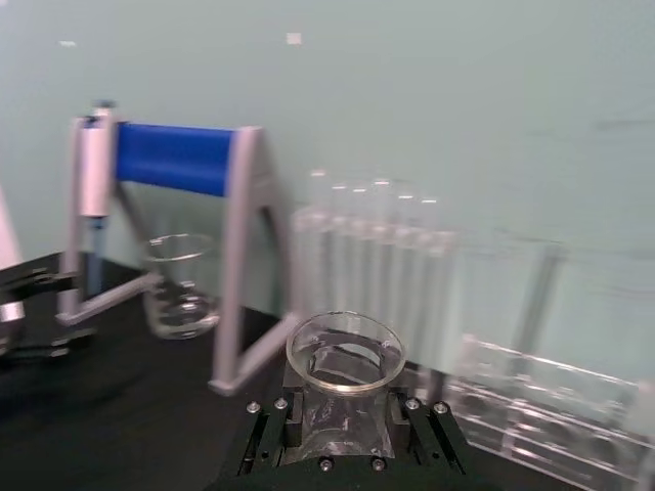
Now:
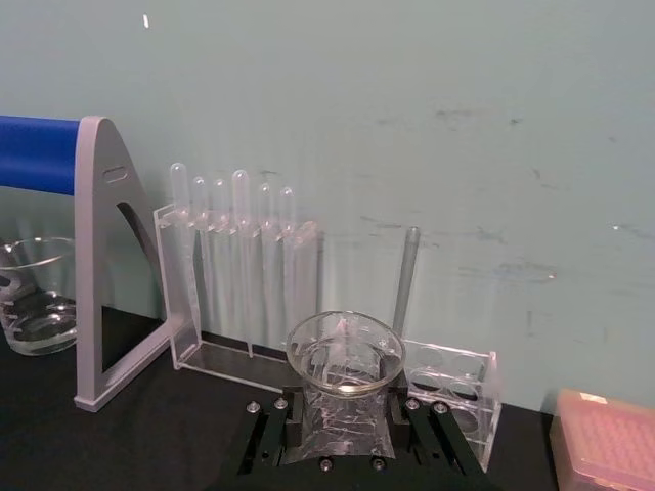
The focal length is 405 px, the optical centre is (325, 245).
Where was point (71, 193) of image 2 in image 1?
[221, 195]
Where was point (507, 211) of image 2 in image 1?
out of view
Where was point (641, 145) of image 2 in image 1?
out of view
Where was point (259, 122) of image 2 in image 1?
[396, 131]
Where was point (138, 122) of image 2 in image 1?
[276, 131]
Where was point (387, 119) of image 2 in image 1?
[535, 128]
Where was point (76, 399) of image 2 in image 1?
[210, 383]
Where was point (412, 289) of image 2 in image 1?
[548, 306]
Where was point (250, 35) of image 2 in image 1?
[394, 47]
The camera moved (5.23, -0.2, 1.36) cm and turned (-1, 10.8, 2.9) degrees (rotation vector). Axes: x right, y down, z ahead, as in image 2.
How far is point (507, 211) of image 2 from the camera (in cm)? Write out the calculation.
In image 1: out of view, so can't triangulate
Depth ≈ 34.7 cm
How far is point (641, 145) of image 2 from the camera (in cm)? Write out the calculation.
In image 1: out of view, so can't triangulate
Depth ≈ 29.8 cm
